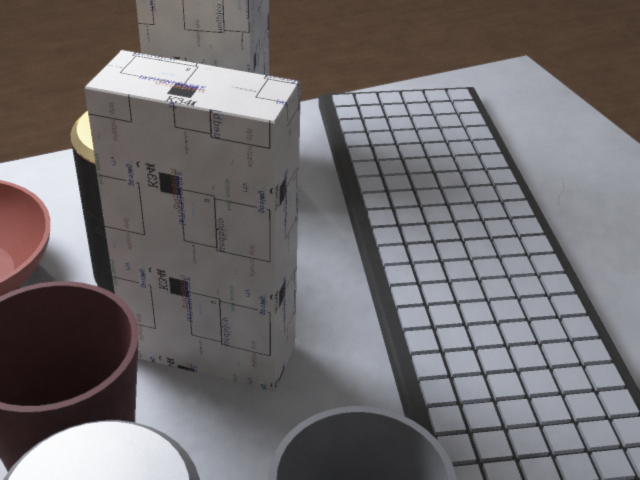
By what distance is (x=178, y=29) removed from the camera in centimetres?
55.1

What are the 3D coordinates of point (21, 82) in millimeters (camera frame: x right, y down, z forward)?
(-680, -359, 2067)

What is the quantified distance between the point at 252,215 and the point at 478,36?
6.581 ft

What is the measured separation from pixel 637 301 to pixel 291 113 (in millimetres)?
282

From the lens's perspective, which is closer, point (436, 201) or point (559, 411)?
point (559, 411)

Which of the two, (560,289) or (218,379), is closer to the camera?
(218,379)

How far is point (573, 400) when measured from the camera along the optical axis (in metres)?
0.486

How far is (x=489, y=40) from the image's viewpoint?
90.75 inches

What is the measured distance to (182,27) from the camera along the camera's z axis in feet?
1.805

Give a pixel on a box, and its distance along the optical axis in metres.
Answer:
[201,211], 0.437 metres

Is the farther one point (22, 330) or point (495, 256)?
point (495, 256)

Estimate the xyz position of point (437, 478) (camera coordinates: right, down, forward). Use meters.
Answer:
(0.046, 0.093, 0.355)

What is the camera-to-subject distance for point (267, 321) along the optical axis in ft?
1.547

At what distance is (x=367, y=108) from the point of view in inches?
27.95

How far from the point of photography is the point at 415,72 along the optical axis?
216.4 centimetres

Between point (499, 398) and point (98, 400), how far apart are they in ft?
0.716

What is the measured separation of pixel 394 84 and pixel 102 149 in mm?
392

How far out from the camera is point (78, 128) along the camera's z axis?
505 millimetres
